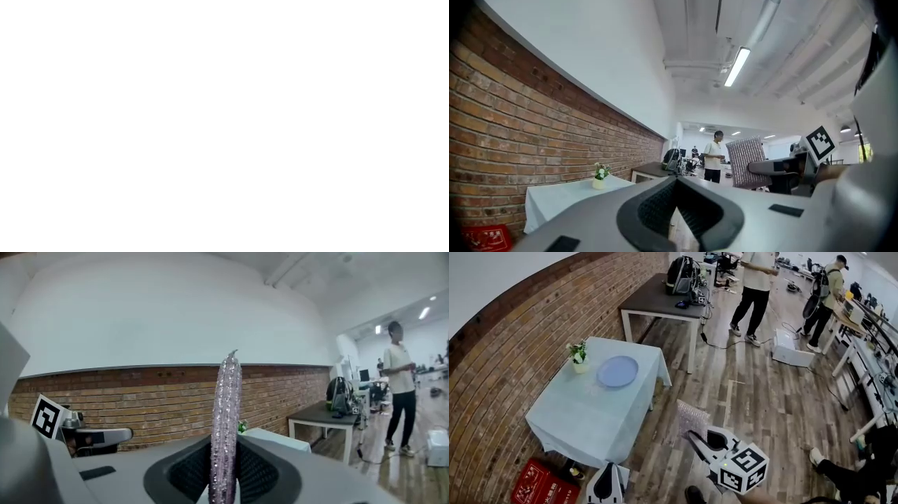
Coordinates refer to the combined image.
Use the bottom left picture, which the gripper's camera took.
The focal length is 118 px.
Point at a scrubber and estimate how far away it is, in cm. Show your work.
Pixel: (225, 416)
Opposite edges: (210, 438), (236, 440)
Span in pixels = √((236 − 210)² + (440 − 438)²) = 26 px
Actual span ≈ 1.9 cm
Depth = focal length × actual span / span in pixels = 118 × 1.9 / 26 = 8.6 cm
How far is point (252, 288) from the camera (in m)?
1.358
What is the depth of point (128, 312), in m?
0.743
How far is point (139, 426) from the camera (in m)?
0.796
